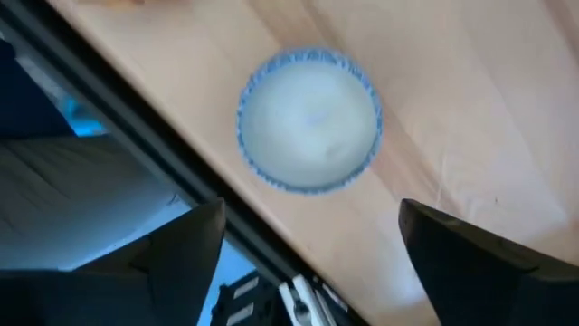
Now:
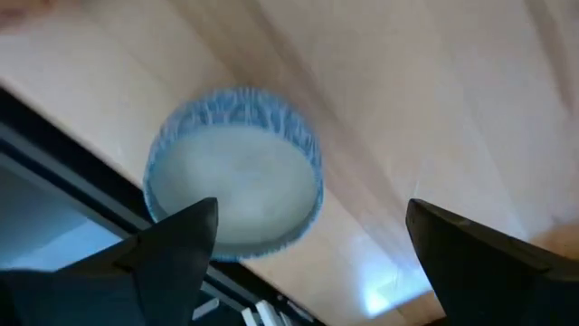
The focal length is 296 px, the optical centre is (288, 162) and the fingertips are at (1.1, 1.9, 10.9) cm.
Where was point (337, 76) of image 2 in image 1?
[369, 46]
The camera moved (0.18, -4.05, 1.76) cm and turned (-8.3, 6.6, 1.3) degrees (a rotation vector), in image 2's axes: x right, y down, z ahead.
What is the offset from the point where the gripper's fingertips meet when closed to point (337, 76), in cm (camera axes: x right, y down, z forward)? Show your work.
In image 1: (369, 46)
Lens distortion: small
Without the rotation = (369, 46) rotated by (8.3, -6.6, -1.3) degrees = (334, -5)
Disparity in y = -5 - 76 = -81 px
Pixels from centre = -5 - 162 = -167 px
Depth = (focal length * move down - pixels from centre * move ahead) / disparity = (296 * (-4.05) - (-167) * 1.76) / (-81) = (-1198.8 - (-293.92)) / (-81) = -904.88 / (-81) = 11.2 cm
Right of the camera = (x - centre x) * depth / focal length = (337 - 288) * 11.2 / 296 = 1.9 cm
Down from the camera = (y - centre y) * depth / focal length = (76 - 162) * 11.2 / 296 = -3.3 cm
From the fingertips = (right, down, depth) - fingertips = (1.9, -3.3, 11.2) - (1.1, 1.9, 10.9) = (0.8, -5.2, 0.3) cm
Is that point where the fingertips would close? no
